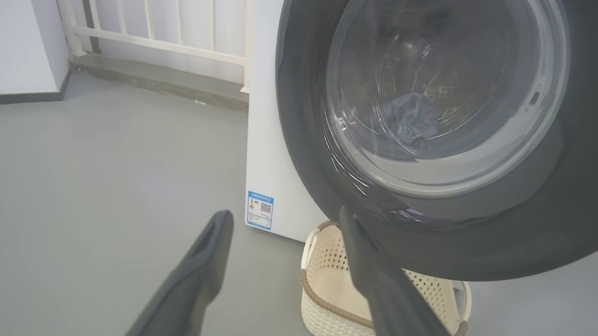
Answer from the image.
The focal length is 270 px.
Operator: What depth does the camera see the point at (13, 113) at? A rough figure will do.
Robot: Roughly 1.09 m.
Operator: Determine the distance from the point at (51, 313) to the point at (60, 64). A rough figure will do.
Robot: Roughly 1.44 m.
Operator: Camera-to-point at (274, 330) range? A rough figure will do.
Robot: Roughly 0.50 m.
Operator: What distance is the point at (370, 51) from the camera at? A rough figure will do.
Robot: Roughly 0.47 m.
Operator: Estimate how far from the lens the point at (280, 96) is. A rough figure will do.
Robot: Roughly 0.49 m.
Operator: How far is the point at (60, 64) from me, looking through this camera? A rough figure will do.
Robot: Roughly 1.36 m.
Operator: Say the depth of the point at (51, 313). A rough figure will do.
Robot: Roughly 0.45 m.
